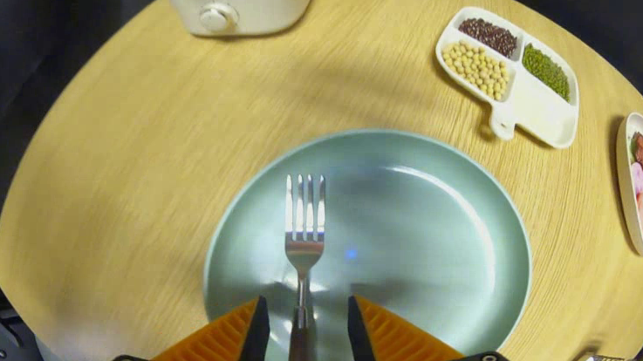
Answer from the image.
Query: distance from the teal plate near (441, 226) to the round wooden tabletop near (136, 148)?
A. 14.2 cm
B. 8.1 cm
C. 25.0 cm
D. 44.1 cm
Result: C
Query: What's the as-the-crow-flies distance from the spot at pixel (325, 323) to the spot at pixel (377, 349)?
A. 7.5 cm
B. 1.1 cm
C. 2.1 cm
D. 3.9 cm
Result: A
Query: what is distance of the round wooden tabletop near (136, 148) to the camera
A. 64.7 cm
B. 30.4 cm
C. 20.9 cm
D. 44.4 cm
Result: C
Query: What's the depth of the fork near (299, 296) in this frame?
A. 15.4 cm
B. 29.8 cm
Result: A
